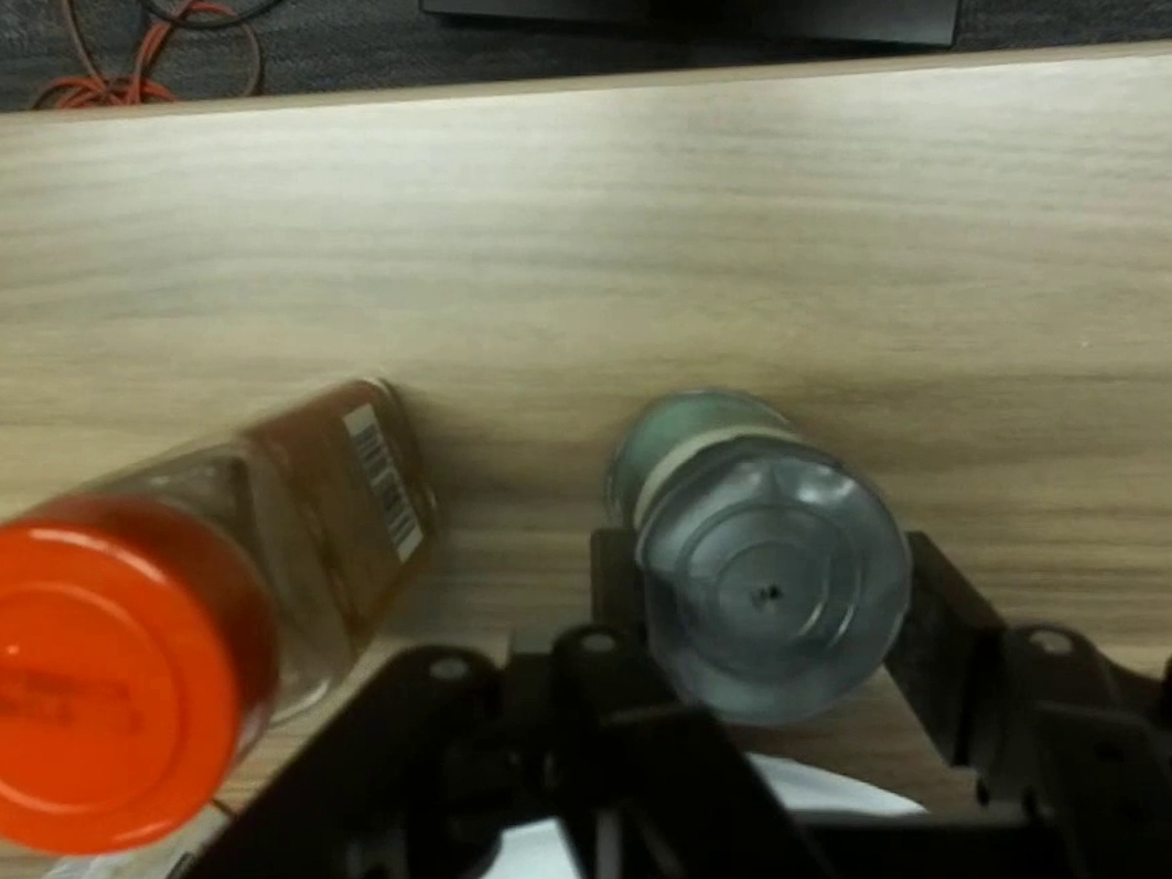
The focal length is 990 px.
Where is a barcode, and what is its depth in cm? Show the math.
Pixel: (361, 420)
Edge pixels: (356, 410), (412, 550)
Span in the image = √((412 − 356)² + (550 − 410)²) = 151 px
Physical span ≈ 3.0 cm
Depth = focal length × physical span / span in the image = 990 × 3.0 / 151 = 19.7 cm
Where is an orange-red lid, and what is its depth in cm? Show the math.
Pixel: (86, 622)
Edge pixels: (17, 518), (166, 832)
Span in the image = √((166 − 17)² + (832 − 518)²) = 348 px
Physical span ≈ 4.3 cm
Depth = focal length × physical span / span in the image = 990 × 4.3 / 348 = 12.2 cm
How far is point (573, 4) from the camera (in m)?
1.180
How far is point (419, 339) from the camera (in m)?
0.215
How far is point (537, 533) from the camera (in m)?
0.222
